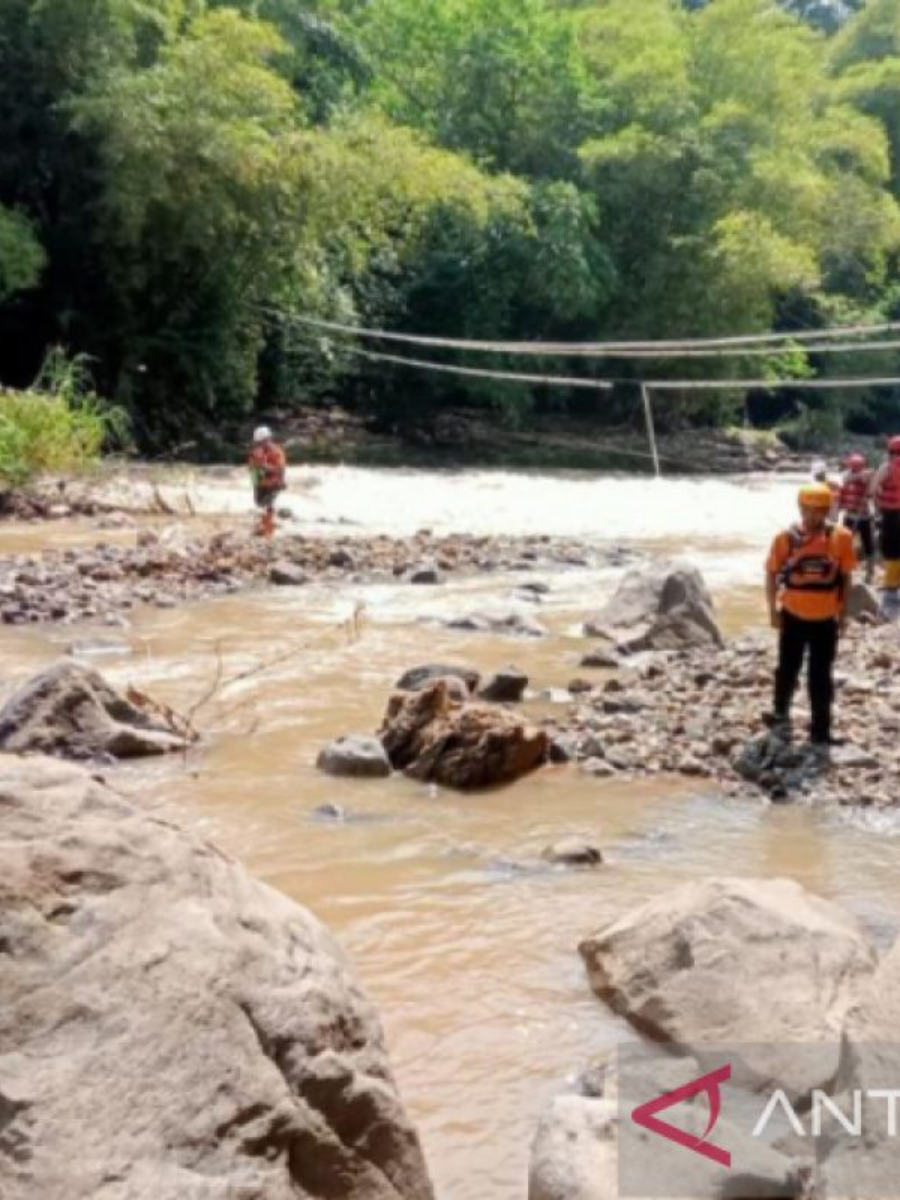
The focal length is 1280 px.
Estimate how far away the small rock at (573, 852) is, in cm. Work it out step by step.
Endpoints: (543, 854), (603, 855)
True size: about 25.2 cm
Apparent size = sqrt((603 - 543)^2 + (855 - 854)^2) = 60 px
Depth = focal length * true size / apparent size = 1280 * 25.2 / 60 = 537.6 cm
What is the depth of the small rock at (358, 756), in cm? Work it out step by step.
Endpoints: (314, 761), (391, 762)
True size: about 38.8 cm
Apparent size = sqrt((391 - 314)^2 + (762 - 761)^2) = 77 px
Depth = focal length * true size / apparent size = 1280 * 38.8 / 77 = 645.0 cm
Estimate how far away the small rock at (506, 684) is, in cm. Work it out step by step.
Endpoints: (479, 686), (528, 686)
True size: about 30.6 cm
Apparent size = 528 - 479 = 49 px
Depth = focal length * true size / apparent size = 1280 * 30.6 / 49 = 799.3 cm
